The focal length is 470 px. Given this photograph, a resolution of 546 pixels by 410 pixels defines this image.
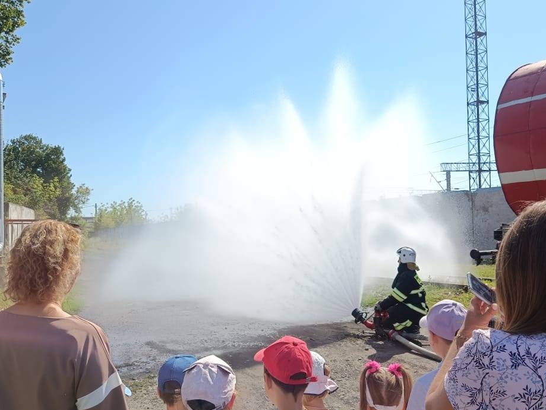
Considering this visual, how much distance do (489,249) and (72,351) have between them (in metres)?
25.8

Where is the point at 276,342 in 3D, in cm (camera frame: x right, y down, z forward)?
(2, 73, 248)

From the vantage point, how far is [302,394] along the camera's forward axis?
238cm

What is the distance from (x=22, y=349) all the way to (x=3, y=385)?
0.20 metres

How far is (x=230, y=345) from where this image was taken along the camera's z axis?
7621mm

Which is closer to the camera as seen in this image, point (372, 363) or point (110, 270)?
point (372, 363)

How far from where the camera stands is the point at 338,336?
8.28 m

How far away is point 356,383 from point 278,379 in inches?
157

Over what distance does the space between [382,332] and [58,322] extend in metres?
6.80

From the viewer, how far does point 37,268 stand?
215cm

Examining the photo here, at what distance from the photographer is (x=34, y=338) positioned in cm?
202

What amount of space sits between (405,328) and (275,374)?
6.14 m

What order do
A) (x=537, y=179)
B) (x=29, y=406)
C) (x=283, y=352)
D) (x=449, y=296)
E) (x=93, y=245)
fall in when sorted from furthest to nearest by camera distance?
(x=93, y=245) > (x=449, y=296) > (x=537, y=179) > (x=283, y=352) > (x=29, y=406)

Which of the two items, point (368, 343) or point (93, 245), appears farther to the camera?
point (93, 245)

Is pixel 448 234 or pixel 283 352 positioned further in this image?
pixel 448 234

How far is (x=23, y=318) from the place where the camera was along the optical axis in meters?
2.09

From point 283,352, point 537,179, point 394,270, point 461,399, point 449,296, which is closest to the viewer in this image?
point 461,399

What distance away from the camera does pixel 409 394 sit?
2730 mm

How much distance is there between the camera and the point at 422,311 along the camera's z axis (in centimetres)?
788

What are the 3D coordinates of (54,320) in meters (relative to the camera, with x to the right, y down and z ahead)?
(-0.95, 0.50, 2.07)

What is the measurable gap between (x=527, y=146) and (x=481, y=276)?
7084mm

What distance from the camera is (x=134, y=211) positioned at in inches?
2257

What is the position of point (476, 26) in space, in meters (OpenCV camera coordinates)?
(14.89, -13.05, 34.69)
